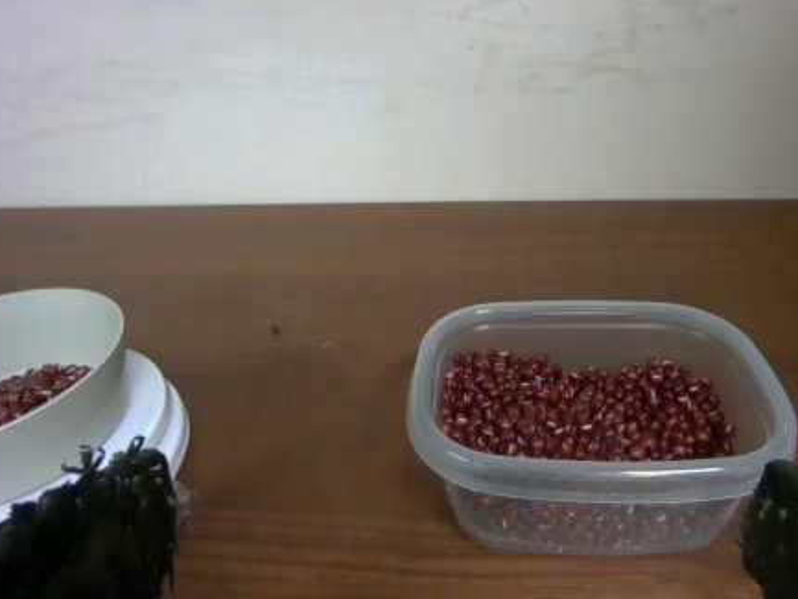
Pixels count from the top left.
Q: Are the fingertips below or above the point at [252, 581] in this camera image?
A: In the camera image, the fingertips are above the point at [252, 581].
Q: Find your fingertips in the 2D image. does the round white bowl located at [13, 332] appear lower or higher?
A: In the 2D image, the round white bowl located at [13, 332] appears higher than the fingertips.
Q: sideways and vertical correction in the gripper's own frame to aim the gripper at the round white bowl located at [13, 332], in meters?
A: The sideways and vertical offset from the gripper's axis to the round white bowl located at [13, 332] is 0.245 meters to the left and 0.093 meters down.
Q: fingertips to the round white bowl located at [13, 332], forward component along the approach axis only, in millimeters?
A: 200 millimeters ahead.
